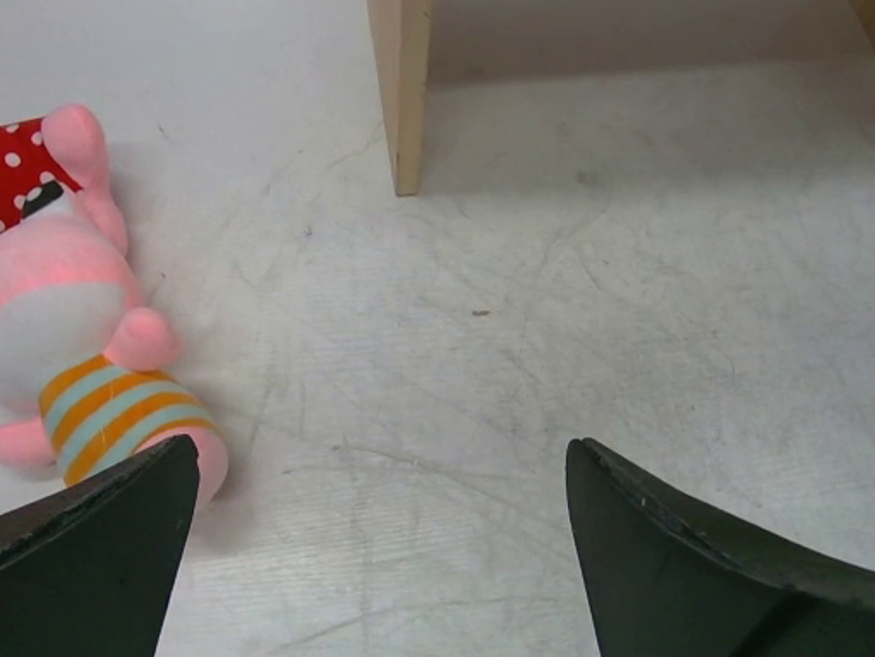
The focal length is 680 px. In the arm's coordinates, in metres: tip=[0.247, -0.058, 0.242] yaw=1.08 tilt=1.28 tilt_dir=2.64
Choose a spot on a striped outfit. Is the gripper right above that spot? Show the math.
Striped outfit: pixel (103, 409)
Spot straight below the gripper: (385, 571)
Error right in the picture ≈ -0.134 m
Error up in the picture ≈ 0.061 m
Picture right, in the arm's axes = (cos(yaw), sin(yaw)) = (cos(1.08), sin(1.08)) = (0.471, 0.882)
Picture up, in the arm's axes = (-sin(yaw), cos(yaw)) = (-0.882, 0.471)
Move = error right × picture right + error up × picture up = -0.134 × (0.471, 0.882) + 0.061 × (-0.882, 0.471) = (-0.117, -0.089) m
Goal = tip + move = (0.247, -0.058) + (-0.117, -0.089) = (0.130, -0.147) m
Distance to move = √((-0.117)² + (-0.089)²) = 0.147 m
Lined up (within 0.02 m)? 0.147 ≥ 0.02, so no
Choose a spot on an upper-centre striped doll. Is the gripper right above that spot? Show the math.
Upper-centre striped doll: pixel (60, 340)
Spot straight below the gripper: (385, 571)
Error right in the picture ≈ -0.157 m
Error up in the picture ≈ 0.092 m
Picture right, in the arm's axes = (cos(yaw), sin(yaw)) = (cos(1.08), sin(1.08)) = (0.471, 0.882)
Picture up, in the arm's axes = (-sin(yaw), cos(yaw)) = (-0.882, 0.471)
Move = error right × picture right + error up × picture up = -0.157 × (0.471, 0.882) + 0.092 × (-0.882, 0.471) = (-0.155, -0.095) m
Goal = tip + move = (0.247, -0.058) + (-0.155, -0.095) = (0.092, -0.153) m
Distance to move = √((-0.155)² + (-0.095)²) = 0.182 m
Lined up (within 0.02 m)? 0.182 ≥ 0.02, so no
